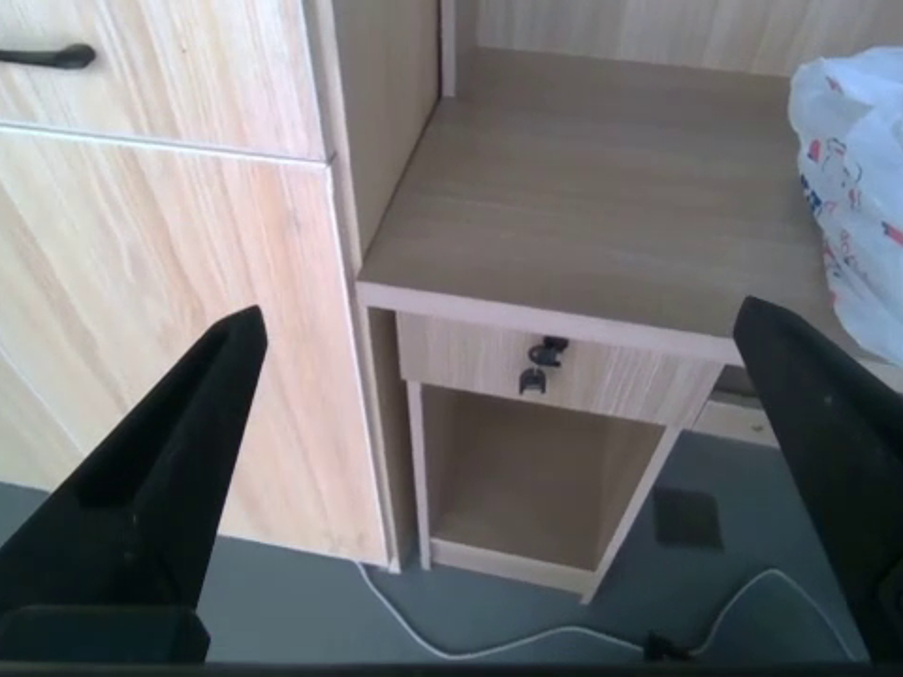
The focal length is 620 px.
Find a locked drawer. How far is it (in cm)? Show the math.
Pixel: (634, 384)
Endpoints: (398, 344), (706, 396)
Size in the image = √((706 − 398)² + (396 − 344)²) = 312 px
True size ≈ 28.7 cm
Distance = focal length × true size / size in the image = 620 × 28.7 / 312 = 57.0 cm
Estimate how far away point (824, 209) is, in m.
0.517
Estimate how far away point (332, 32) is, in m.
0.385
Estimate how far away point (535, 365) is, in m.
0.563
